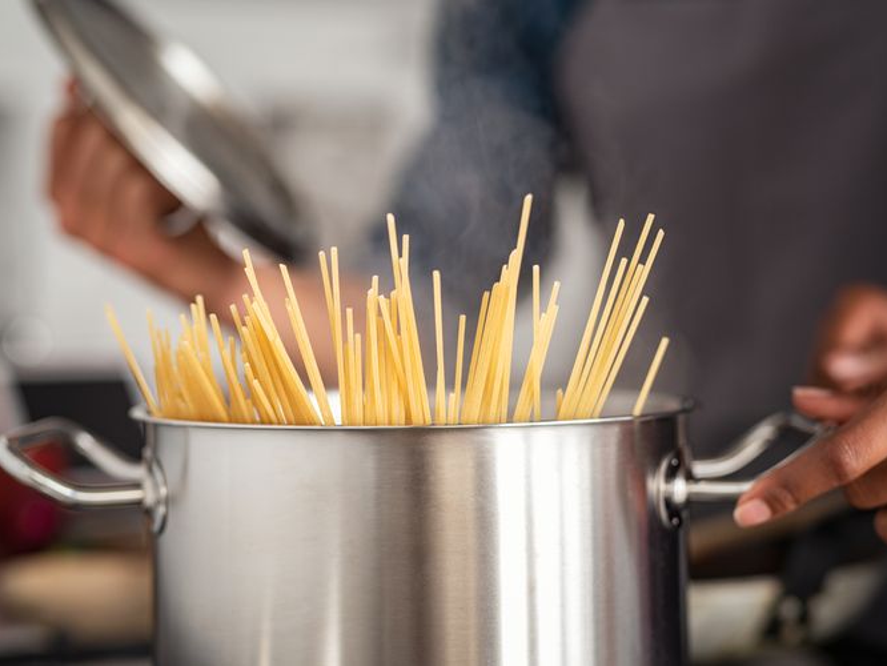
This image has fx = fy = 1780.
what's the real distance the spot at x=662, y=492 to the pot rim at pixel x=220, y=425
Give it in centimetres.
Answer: about 16.8 cm
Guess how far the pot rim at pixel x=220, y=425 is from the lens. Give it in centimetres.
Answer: about 64.1 cm
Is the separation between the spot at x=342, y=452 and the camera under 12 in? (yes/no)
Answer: no
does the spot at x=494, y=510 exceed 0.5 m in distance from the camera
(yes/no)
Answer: yes
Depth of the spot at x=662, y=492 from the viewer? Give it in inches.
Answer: about 26.4 in
